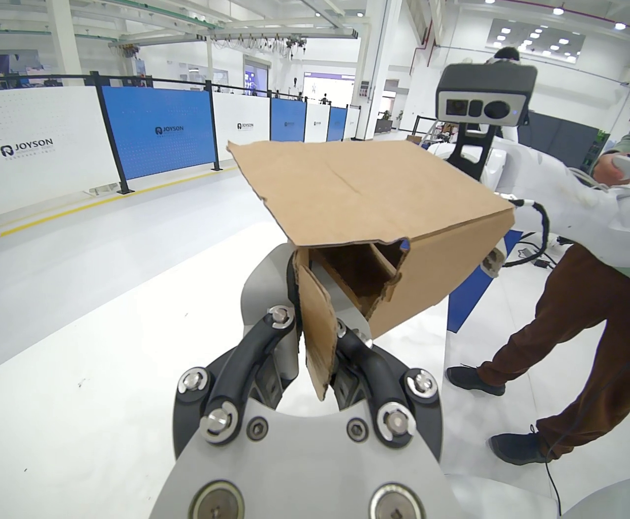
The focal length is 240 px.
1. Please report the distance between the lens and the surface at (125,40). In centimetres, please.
Depth: 419.9 cm.
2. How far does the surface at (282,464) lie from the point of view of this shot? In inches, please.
Roughly 2.1 in from the viewpoint.
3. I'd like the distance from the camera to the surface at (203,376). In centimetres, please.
Approximately 7.5 cm.
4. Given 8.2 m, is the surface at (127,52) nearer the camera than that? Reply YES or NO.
YES
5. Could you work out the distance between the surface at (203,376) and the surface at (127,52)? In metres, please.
Around 7.034 m.
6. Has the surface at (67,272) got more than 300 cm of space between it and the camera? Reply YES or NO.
NO
